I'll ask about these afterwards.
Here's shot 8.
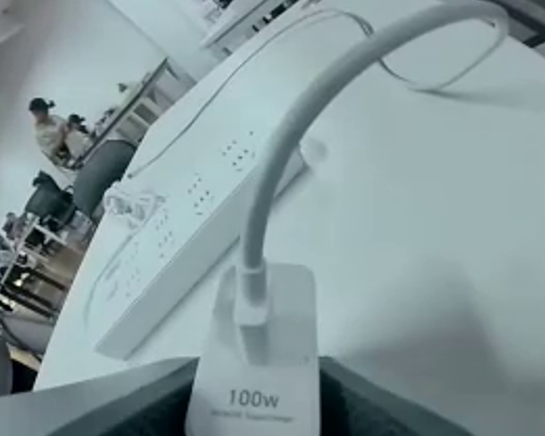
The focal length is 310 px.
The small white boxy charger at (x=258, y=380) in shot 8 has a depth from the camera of 8.0 centimeters.
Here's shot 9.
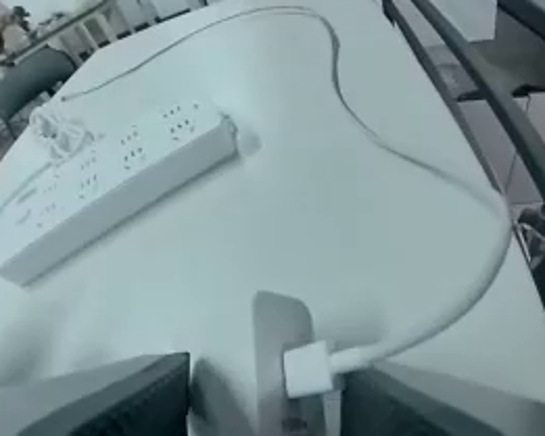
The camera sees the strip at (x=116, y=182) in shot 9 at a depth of 21.1 centimeters.
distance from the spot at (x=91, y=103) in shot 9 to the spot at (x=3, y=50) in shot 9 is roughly 316.6 centimeters
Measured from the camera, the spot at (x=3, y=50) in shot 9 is 216.5 centimeters away.
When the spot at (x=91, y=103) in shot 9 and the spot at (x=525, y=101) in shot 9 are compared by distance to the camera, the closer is the spot at (x=91, y=103) in shot 9.
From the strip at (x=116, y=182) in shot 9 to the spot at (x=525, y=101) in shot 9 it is 343.1 centimeters.
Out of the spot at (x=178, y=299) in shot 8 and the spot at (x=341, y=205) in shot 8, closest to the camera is the spot at (x=341, y=205) in shot 8.
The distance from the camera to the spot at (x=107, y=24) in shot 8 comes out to 314.5 centimeters.
